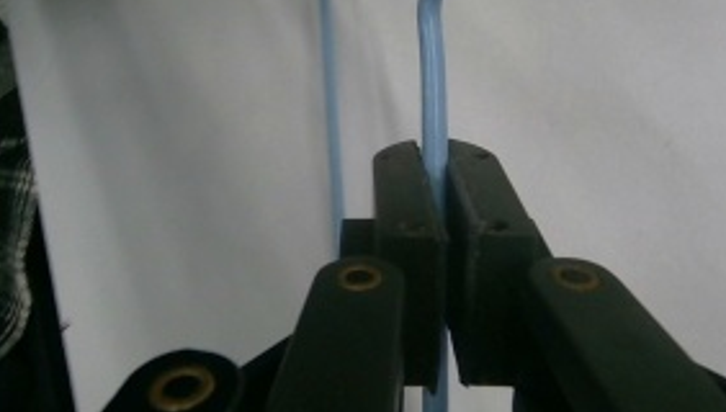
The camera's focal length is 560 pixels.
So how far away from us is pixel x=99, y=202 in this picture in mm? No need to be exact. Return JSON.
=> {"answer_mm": 233}
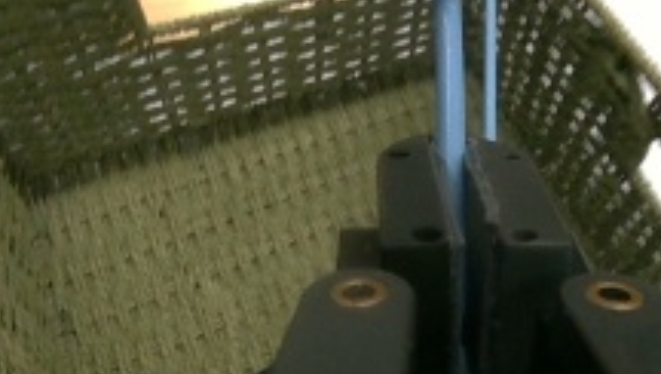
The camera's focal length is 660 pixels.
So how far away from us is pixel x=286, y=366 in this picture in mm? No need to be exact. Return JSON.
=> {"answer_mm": 66}
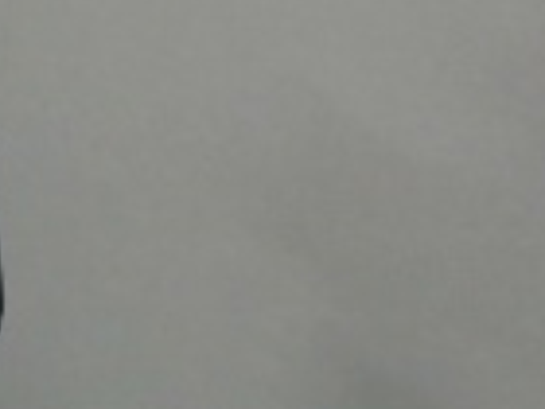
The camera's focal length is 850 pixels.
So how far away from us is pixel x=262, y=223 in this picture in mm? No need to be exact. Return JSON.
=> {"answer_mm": 226}
